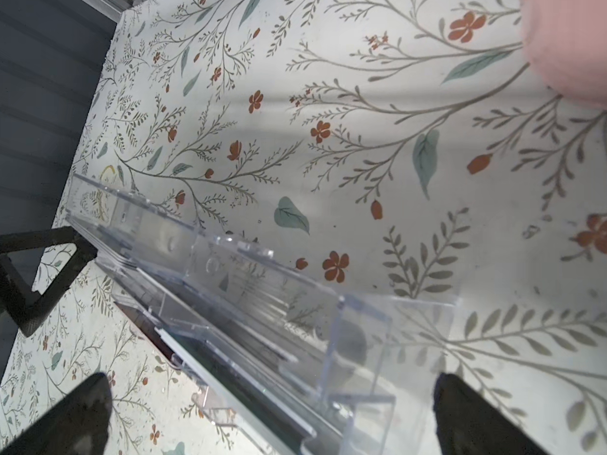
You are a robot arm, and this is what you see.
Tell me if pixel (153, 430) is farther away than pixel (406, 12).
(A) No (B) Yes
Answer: B
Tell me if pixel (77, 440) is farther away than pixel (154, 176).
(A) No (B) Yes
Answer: A
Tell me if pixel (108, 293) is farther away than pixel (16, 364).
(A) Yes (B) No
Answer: B
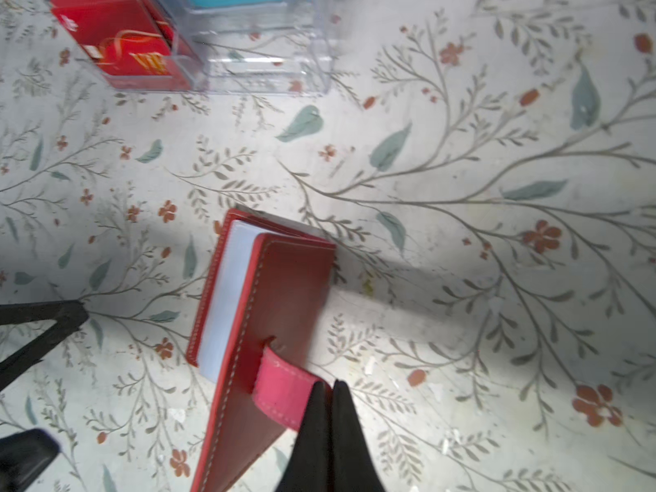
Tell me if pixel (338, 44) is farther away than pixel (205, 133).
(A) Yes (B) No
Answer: B
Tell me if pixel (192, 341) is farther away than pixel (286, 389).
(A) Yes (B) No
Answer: A
